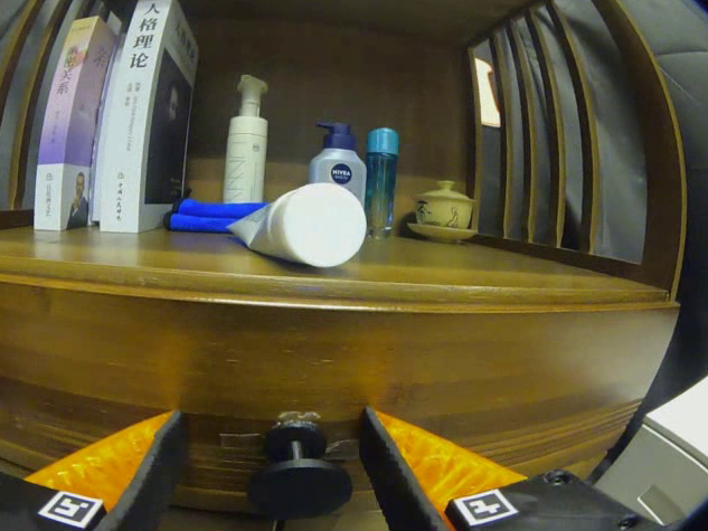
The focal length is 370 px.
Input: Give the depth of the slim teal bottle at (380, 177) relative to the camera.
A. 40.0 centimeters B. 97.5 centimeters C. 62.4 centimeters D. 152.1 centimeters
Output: A
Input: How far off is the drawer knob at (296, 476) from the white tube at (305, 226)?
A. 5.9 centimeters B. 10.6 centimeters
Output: B
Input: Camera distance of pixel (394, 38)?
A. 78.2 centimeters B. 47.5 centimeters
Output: B
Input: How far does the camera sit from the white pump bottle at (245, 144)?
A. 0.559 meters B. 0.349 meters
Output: B
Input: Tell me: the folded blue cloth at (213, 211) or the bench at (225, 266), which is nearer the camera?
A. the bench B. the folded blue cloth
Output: A
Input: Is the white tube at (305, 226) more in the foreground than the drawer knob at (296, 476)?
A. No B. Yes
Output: A
